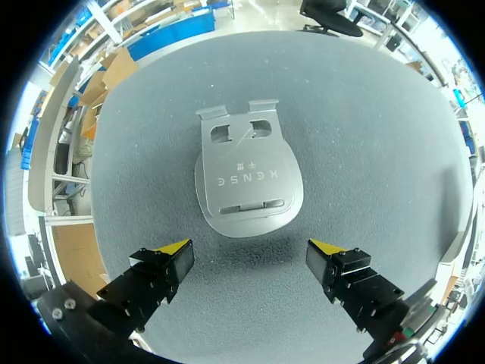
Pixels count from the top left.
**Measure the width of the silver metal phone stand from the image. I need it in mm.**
86

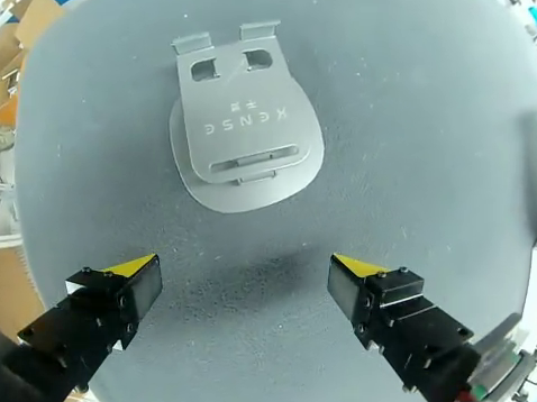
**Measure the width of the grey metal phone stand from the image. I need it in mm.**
87

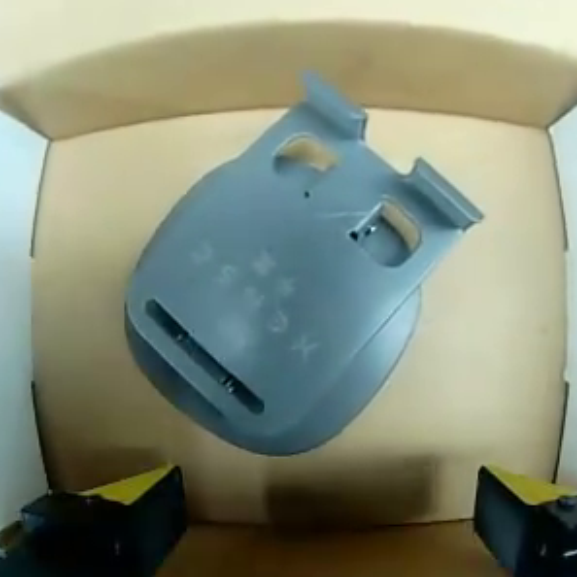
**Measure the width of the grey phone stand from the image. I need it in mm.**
76

